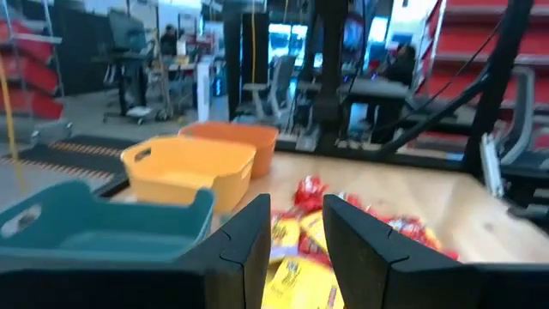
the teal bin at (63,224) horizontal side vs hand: left
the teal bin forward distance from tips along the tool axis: 20.7 cm
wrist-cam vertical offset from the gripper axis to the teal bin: 14.7 cm down
